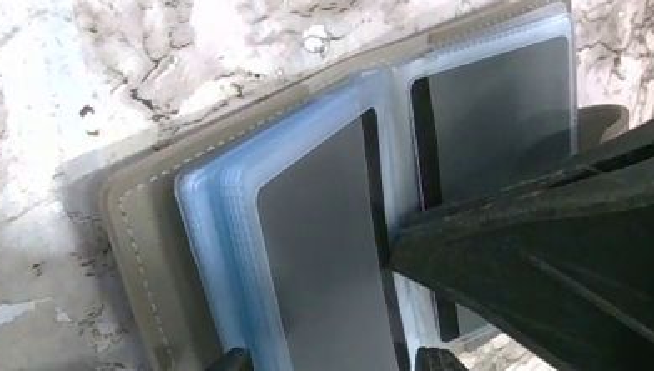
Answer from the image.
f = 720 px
Prompt: Which is nearer in depth, pixel column 384, row 49 or pixel column 252, row 244?
Response: pixel column 252, row 244

Prompt: dist pixel column 59, row 139 to pixel column 384, row 49?
Response: 9.0cm

Prompt: how far between pixel column 274, row 208 and pixel column 181, row 126
Response: 2.6cm

Prompt: i need the depth for pixel column 181, row 126
Response: 15.6cm

Prompt: Next: pixel column 274, row 208 or pixel column 581, row 77, which is closer to the camera?
Response: pixel column 274, row 208

Prompt: Tell me the distance from the viewpoint to pixel column 59, row 139.
Response: 13.8cm

Prompt: Depth to pixel column 132, row 238, please.
Response: 14.5cm

